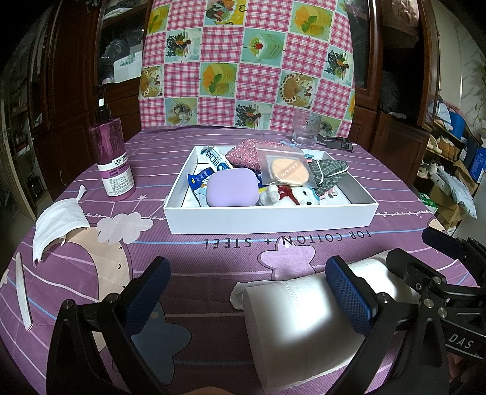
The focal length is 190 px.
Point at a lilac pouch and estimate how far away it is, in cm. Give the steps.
Position in the image: (232, 191)
Edges: (207, 187), (258, 187)
Apparent span = 258 - 207 = 51 px
Real span ≈ 6.2 cm
Depth = focal length · real span / apparent span = 190 · 6.2 / 51 = 23.1 cm
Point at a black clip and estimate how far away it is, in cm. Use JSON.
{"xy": [334, 142], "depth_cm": 49.5}
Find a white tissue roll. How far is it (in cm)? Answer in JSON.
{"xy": [297, 319], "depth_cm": 7.9}
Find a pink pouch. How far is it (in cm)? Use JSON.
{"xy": [243, 155], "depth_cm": 26.9}
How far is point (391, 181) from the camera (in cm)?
35.7
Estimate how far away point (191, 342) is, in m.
0.112
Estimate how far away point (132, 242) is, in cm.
19.2
